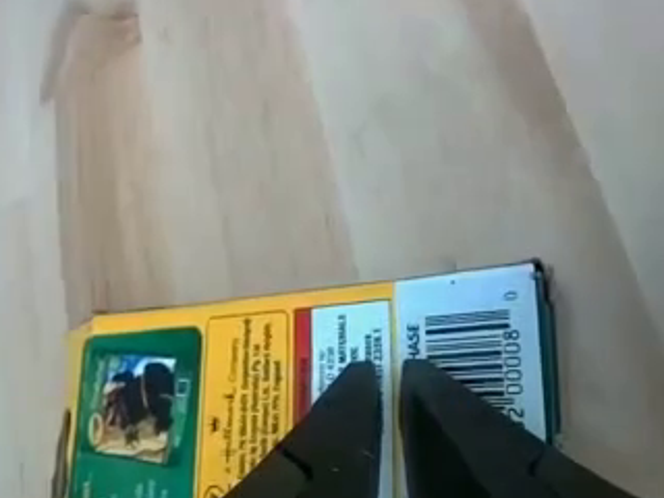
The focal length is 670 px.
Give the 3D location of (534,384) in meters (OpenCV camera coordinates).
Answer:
(0.030, 0.020, 0.099)

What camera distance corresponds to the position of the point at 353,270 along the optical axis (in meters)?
0.127

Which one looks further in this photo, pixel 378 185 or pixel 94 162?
pixel 94 162

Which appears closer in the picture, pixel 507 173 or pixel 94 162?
pixel 507 173

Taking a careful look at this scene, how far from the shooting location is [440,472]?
3.29 inches

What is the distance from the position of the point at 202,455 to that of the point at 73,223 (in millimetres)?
75

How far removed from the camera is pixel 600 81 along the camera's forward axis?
0.116 meters

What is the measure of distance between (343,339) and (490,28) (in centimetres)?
6.5

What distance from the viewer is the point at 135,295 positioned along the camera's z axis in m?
0.151

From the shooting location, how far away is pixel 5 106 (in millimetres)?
192

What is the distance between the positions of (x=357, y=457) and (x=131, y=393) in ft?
0.238

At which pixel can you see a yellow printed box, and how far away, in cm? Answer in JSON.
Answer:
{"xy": [279, 362], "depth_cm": 11.9}

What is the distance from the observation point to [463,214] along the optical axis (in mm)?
121

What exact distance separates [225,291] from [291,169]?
1.13 inches

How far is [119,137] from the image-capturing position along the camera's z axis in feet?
0.548

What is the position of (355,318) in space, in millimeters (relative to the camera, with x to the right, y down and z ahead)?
(4, 12, 115)

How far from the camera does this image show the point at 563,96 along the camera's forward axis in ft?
0.388

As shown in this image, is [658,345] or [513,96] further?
[513,96]
